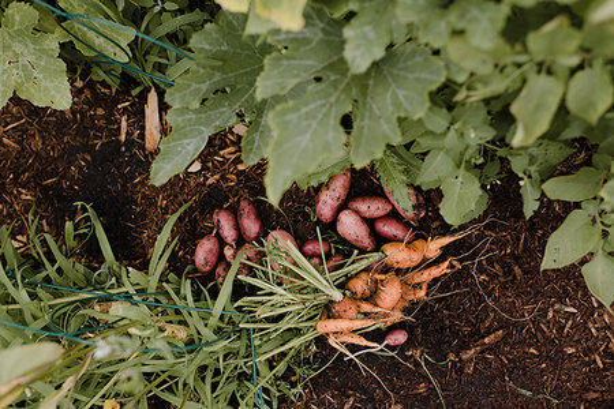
Prompt: Measure the red potato located at <333, 197> for me, longest side. Answer in centimetres.
Response: 8.0 centimetres

Prompt: Give me the direct distance from the large green leaf located at <209, 92> to the pile of potato located at <364, 211>. Answer in centimetres.
Response: 32.2 centimetres

Prompt: Determine the physical width of the red potato located at <333, 197>. Answer in centimetres.
Response: 3.7 centimetres

Prompt: Camera-to-pile of potato located at <364, 211> range, in centimetres?
Response: 92.8 centimetres

Prompt: Tell me how far into the scene the carrot located at <343, 325> sits, measured from the camera. Answer in centimetres.
Response: 87.0 centimetres

